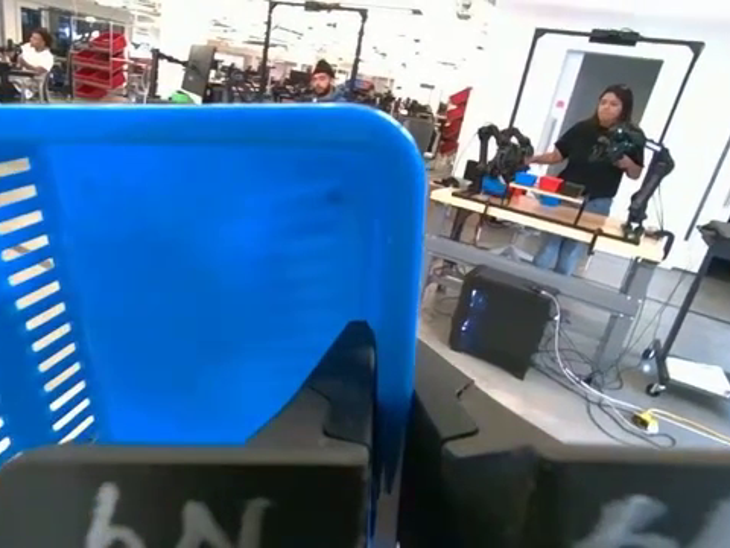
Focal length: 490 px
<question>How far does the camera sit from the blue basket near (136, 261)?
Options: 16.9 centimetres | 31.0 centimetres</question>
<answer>16.9 centimetres</answer>
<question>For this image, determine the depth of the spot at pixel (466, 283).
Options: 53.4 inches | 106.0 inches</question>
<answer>106.0 inches</answer>
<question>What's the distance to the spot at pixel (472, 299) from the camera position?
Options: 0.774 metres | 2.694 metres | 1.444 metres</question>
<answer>2.694 metres</answer>
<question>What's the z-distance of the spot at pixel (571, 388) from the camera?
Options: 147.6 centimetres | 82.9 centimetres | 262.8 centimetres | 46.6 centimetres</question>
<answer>262.8 centimetres</answer>
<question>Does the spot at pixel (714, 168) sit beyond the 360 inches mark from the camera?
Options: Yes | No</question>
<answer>No</answer>
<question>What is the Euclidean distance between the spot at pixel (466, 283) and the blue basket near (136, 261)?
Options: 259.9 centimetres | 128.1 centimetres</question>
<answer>259.9 centimetres</answer>
